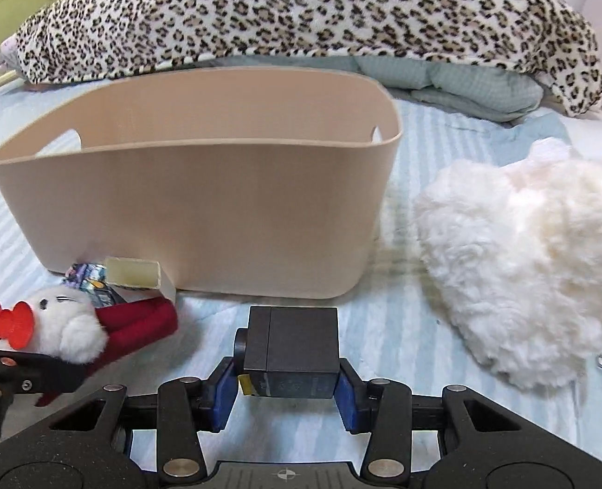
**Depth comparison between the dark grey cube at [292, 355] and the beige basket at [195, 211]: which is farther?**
beige basket

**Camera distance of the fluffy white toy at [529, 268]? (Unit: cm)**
16.5

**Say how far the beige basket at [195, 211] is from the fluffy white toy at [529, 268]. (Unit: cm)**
18.7

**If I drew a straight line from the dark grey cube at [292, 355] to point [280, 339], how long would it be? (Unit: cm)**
0.9

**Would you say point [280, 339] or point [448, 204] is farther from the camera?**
point [448, 204]

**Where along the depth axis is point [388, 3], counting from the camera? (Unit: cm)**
49.1

